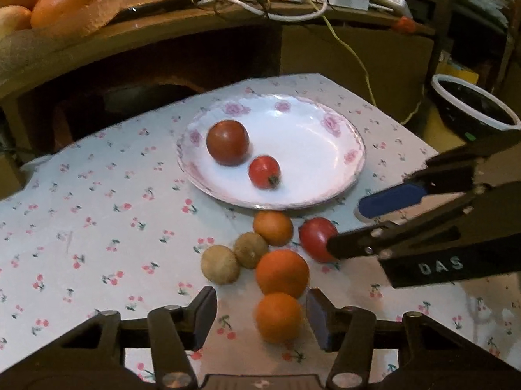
- Moving the small red tomato at [265, 172] toward the cherry-print cloth at [83, 237]: up or down, as seen in the picture?
- Down
- I need the cherry-print cloth at [83, 237] at the small red tomato at [265, 172]. Do I move it left or right in the picture?
- Right
- is a 10 mm opening between the fingers wide enough for the small red tomato at [265, 172]? Return a boolean.
- False
